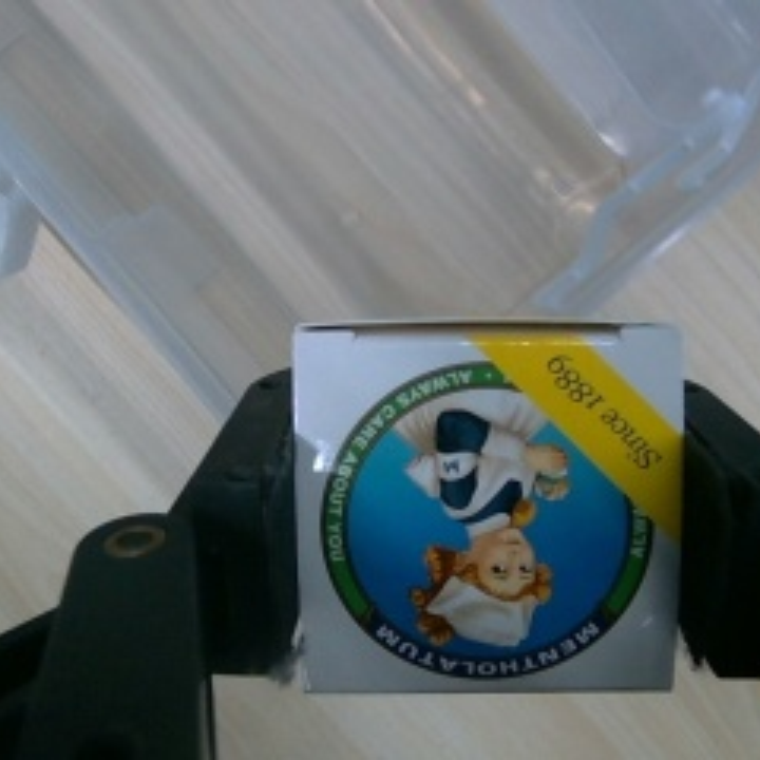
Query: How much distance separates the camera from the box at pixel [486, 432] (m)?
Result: Approximately 0.082 meters
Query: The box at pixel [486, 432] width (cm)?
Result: Approximately 4.6 centimeters
